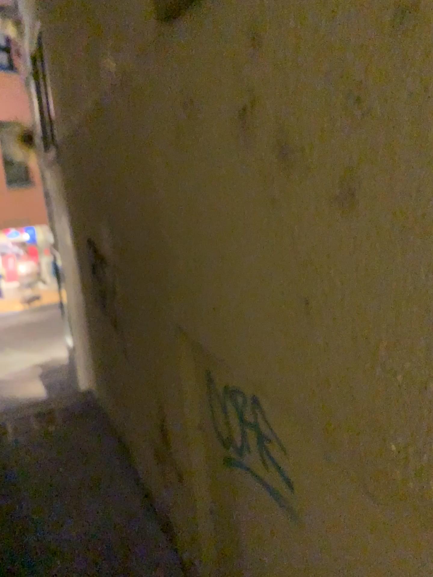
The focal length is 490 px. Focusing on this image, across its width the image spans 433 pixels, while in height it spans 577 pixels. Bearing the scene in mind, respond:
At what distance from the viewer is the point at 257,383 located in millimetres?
1519

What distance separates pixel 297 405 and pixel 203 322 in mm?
639

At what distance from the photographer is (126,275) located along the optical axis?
9.74 ft

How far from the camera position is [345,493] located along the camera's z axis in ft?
4.10

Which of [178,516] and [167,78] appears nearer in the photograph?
[167,78]

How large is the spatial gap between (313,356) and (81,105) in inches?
113

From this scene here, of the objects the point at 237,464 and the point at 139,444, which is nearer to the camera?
the point at 237,464

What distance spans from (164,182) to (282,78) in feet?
3.13

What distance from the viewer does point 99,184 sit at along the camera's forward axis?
3.30 meters

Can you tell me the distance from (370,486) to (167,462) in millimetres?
2029

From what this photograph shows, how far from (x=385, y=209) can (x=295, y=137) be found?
0.31 metres

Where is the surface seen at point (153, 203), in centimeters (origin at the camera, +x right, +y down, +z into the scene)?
(-28, -35, 216)

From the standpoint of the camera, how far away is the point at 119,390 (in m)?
4.08

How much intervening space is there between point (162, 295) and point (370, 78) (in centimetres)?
161

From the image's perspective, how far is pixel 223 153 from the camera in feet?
4.73

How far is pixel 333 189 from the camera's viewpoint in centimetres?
99

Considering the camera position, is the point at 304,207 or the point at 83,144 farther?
the point at 83,144

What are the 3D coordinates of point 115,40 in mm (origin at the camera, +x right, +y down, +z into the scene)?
(-468, -1126, 2268)

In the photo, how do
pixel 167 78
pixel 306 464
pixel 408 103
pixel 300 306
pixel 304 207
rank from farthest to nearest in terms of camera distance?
pixel 167 78
pixel 306 464
pixel 300 306
pixel 304 207
pixel 408 103

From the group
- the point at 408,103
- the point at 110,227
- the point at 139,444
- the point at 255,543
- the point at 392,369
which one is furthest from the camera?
the point at 139,444

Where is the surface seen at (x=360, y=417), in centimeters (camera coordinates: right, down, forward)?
(31, 29, 103)

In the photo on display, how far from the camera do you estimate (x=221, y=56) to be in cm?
134

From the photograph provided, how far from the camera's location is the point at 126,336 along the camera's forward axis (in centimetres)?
339
